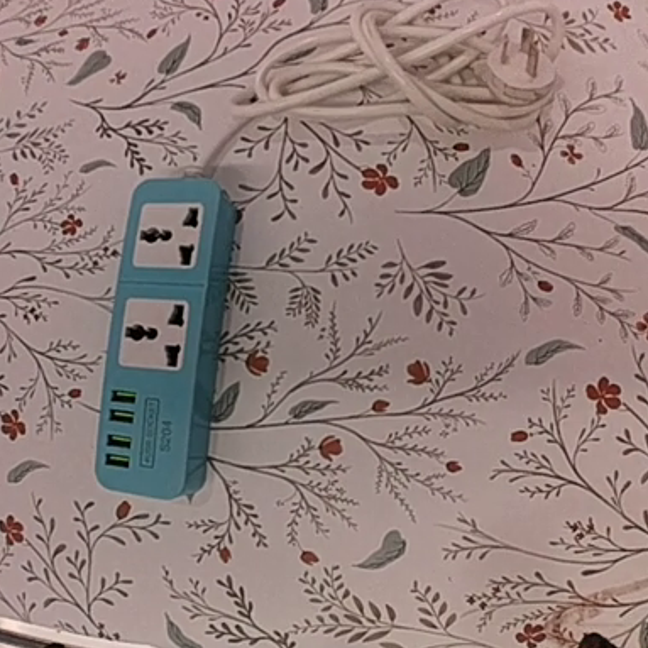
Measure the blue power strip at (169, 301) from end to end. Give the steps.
True size ≈ 15.9 cm
Edge pixels: (146, 497), (184, 177)
Size in the image = √((184 - 146)² + (497 - 177)²) = 322 px
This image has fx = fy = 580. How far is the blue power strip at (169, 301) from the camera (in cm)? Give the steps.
Depth = focal length · true size / size in the image = 580 · 15.9 / 322 = 28.6 cm
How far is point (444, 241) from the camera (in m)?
0.286
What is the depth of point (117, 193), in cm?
31.1
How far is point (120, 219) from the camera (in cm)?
30.9
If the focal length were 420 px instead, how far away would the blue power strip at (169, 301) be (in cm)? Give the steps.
Depth = focal length · true size / size in the image = 420 · 15.9 / 322 = 20.7 cm
